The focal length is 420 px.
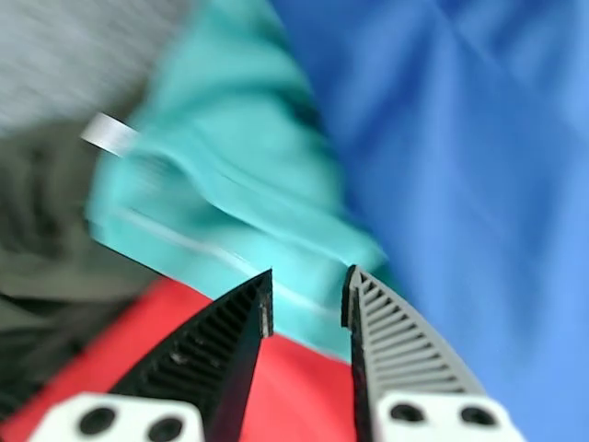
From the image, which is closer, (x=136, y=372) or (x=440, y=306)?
(x=136, y=372)

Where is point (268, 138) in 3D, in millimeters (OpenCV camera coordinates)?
(-8, -35, 187)

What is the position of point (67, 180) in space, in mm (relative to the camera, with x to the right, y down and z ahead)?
(-102, -17, 196)

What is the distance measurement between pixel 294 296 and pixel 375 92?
0.092 metres

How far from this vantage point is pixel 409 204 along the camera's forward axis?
169 millimetres

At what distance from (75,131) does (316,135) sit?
115 mm

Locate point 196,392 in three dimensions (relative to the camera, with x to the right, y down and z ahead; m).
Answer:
(-0.018, 0.034, 0.083)

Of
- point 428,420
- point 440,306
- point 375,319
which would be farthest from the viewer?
point 440,306

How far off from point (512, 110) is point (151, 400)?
0.564 feet

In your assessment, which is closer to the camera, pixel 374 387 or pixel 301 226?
pixel 374 387

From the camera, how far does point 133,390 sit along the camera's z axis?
0.262 ft

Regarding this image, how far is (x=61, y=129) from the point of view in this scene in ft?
0.659

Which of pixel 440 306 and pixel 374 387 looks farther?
pixel 440 306

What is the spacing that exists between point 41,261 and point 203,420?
146mm

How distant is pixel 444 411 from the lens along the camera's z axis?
0.244ft

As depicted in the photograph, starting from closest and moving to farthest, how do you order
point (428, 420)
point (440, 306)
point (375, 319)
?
point (428, 420) → point (375, 319) → point (440, 306)

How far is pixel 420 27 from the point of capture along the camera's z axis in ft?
0.555

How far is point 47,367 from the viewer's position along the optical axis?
19.9 cm

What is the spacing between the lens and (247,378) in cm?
10.7

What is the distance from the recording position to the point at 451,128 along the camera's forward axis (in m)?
0.170

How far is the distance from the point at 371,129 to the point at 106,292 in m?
0.138

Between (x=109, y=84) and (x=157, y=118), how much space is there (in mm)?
42

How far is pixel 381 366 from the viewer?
0.284 ft
